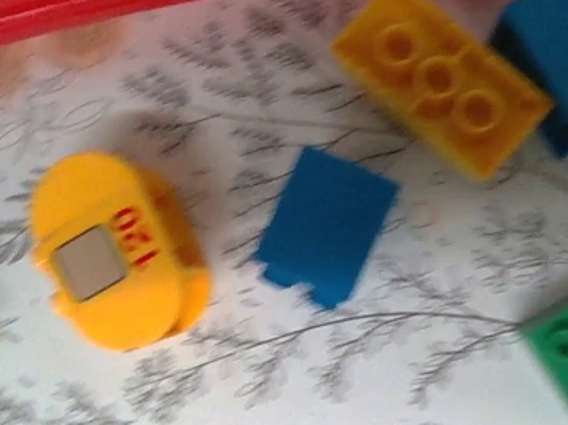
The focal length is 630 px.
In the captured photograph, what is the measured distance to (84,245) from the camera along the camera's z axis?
0.635 feet

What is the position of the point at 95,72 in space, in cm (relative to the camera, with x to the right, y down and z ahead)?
(-6.8, -5.1, 23.2)

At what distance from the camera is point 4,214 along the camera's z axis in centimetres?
23.3

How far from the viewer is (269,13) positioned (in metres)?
0.22

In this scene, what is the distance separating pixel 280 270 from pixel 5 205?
0.11m

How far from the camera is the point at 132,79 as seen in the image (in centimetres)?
23.0

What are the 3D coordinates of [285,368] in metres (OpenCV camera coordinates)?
(0.001, 0.053, 0.212)

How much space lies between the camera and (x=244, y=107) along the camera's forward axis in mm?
222

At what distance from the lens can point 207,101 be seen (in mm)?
225

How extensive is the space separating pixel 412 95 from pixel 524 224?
5.8 centimetres

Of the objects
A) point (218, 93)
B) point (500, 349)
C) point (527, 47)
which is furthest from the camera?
point (218, 93)

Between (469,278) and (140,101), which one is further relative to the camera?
(140,101)

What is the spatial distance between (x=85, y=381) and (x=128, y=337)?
4.5cm

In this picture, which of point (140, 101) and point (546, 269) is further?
point (140, 101)

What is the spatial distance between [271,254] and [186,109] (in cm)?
7.2

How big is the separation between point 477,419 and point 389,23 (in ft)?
0.43

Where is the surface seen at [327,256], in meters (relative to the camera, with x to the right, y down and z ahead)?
(0.013, 0.013, 0.181)

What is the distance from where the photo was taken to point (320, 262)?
18.1 centimetres

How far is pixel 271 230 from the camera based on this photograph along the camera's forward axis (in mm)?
184

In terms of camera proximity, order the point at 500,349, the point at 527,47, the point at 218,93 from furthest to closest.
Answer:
the point at 218,93
the point at 500,349
the point at 527,47

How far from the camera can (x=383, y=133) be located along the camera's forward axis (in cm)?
21.4

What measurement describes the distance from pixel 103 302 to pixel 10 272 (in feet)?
0.19

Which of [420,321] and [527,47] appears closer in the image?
[527,47]
